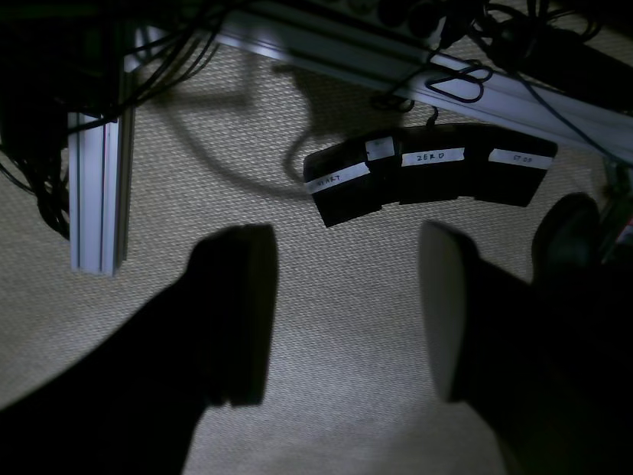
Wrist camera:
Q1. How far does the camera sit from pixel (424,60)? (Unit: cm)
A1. 49.7

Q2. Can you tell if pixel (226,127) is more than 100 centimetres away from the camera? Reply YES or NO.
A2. NO.

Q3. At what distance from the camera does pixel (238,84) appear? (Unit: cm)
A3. 57.5

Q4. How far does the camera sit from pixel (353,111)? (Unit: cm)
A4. 59.1

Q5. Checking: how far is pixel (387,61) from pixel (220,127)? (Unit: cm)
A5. 24.7

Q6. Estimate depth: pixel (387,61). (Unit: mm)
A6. 502

